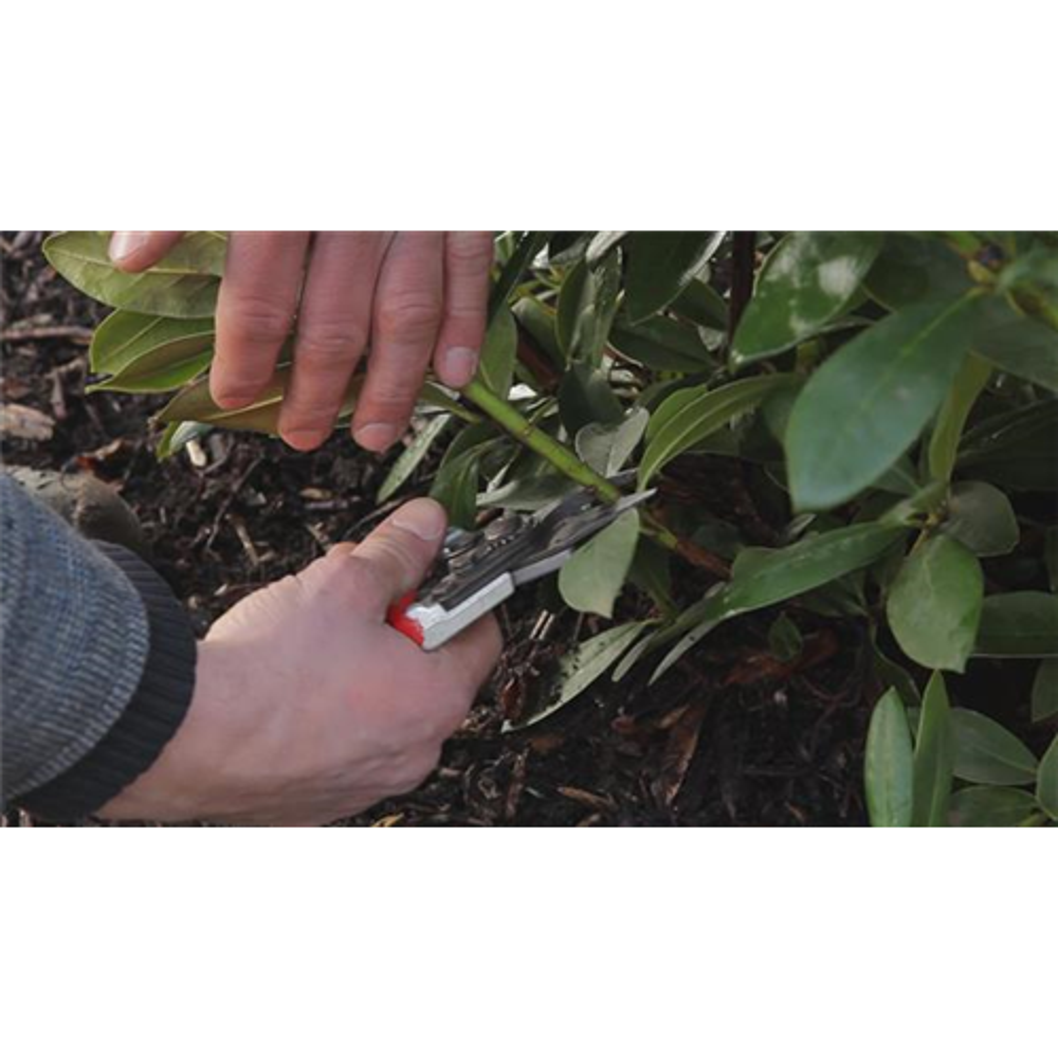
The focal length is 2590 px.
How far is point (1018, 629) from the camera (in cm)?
79.5
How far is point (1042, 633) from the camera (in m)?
0.795
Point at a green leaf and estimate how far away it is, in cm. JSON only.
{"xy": [777, 580], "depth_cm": 75.1}
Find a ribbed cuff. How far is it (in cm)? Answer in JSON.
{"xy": [140, 709], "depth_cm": 74.7}
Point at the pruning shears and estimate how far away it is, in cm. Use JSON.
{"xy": [502, 561], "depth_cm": 81.1}
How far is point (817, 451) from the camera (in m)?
0.620
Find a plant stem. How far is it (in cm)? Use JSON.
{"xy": [582, 472], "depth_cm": 81.0}
